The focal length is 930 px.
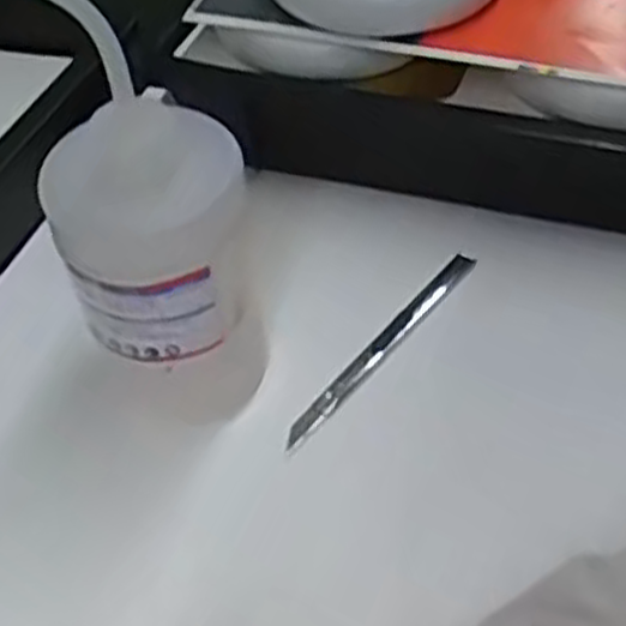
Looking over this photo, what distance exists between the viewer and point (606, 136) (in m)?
0.450

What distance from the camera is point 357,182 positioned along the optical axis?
54.1cm

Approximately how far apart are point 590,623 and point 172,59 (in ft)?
1.224

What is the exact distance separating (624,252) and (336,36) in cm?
19.8

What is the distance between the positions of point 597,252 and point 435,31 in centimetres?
15.4

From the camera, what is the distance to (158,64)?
1.735 feet

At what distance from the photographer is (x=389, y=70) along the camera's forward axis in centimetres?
47.9

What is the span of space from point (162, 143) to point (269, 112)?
16.7 centimetres

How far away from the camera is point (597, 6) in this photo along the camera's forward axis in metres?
0.518

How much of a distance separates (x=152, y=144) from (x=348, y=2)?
0.546 ft

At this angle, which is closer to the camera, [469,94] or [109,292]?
[109,292]

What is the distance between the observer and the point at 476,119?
1.534 feet

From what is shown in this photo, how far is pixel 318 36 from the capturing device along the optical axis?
0.481 meters

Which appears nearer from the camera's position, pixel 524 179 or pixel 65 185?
pixel 65 185

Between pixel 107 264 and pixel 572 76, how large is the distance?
9.56 inches

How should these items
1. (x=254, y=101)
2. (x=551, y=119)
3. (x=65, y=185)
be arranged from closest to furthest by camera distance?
(x=65, y=185)
(x=551, y=119)
(x=254, y=101)

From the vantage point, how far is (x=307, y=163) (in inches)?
21.29

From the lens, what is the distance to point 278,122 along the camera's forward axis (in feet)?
1.699

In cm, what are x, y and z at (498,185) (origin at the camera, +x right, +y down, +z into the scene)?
(10.0, -6.9, 49.6)

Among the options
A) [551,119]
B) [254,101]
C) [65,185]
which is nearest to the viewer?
[65,185]

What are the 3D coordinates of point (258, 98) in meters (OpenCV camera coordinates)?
(-0.030, -0.118, 0.511)

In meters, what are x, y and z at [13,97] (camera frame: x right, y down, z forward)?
(-0.180, -0.131, 0.567)

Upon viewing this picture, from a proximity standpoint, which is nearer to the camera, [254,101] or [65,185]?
[65,185]
